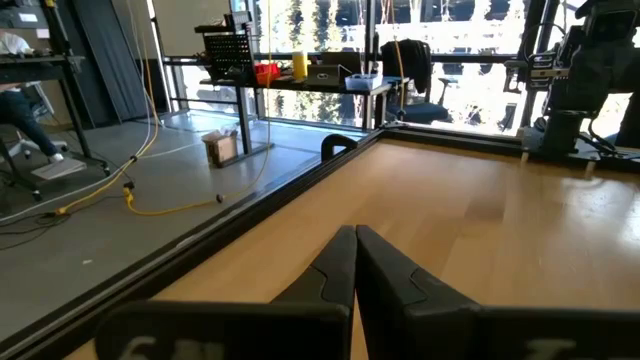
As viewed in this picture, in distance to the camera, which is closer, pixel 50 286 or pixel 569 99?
pixel 569 99

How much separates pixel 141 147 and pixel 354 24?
2.57m

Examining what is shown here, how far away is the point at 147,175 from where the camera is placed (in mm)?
2750

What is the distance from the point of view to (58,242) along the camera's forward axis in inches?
72.48

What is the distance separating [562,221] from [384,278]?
0.48 m

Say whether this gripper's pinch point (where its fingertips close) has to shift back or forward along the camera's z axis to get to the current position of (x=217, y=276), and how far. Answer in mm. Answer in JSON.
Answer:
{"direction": "forward", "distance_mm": 237}

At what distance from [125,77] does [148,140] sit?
43.95 inches

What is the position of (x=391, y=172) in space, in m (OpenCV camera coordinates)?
(0.128, -0.021, 0.604)

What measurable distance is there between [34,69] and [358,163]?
3.21 meters

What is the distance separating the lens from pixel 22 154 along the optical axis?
9.747 feet

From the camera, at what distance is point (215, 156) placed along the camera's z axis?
2.94m

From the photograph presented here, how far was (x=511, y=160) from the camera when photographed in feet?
2.15

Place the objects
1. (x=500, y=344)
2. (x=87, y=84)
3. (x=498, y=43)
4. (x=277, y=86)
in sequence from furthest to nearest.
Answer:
(x=87, y=84) > (x=498, y=43) > (x=277, y=86) > (x=500, y=344)

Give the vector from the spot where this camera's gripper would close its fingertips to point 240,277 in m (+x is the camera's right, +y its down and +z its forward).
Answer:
(-0.098, 0.082, 0.237)

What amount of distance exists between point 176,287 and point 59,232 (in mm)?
2169

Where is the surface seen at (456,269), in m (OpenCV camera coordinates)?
(0.146, 0.094, 0.352)

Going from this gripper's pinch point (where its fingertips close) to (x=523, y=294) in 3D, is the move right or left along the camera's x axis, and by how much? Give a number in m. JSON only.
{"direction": "right", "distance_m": 0.188}

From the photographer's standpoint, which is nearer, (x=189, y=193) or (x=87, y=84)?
(x=189, y=193)

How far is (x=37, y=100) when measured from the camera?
3.22 m

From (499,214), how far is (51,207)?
2766mm

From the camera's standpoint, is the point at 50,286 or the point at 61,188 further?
the point at 61,188

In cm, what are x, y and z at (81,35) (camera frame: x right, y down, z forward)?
(-277.4, -170.3, 367.6)

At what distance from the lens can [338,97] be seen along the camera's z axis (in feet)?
12.03

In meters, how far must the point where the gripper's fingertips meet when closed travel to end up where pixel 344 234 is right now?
0.01

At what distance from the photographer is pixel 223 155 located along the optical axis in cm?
296.9

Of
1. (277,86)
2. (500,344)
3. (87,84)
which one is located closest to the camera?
(500,344)

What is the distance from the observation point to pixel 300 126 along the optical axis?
409.0 centimetres
